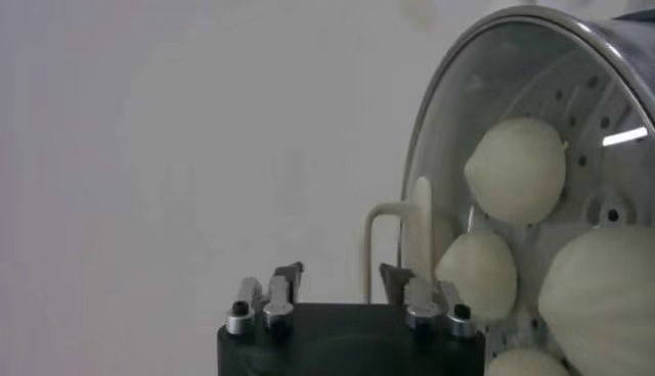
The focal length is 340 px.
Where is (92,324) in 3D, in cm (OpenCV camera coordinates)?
(-36.5, 20.8, 51.3)

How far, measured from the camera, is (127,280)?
20.22 inches

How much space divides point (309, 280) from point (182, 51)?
0.412 m

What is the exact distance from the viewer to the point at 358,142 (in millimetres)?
532

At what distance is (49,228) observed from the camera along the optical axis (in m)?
0.520

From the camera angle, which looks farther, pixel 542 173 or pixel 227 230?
pixel 227 230

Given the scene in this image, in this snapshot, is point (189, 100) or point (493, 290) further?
point (189, 100)

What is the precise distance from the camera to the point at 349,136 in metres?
0.533

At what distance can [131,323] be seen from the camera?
1.680 feet

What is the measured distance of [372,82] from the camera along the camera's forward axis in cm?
53.6

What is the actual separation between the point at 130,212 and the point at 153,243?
0.060 metres

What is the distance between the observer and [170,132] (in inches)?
20.58

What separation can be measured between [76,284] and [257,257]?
28.3 centimetres

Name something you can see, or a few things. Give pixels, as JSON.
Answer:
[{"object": "lid", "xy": [450, 123]}]

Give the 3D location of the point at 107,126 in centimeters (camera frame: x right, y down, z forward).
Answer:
(-34.5, -9.9, 52.1)

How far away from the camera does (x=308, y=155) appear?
1.747 feet

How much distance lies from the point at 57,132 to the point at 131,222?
18.6cm
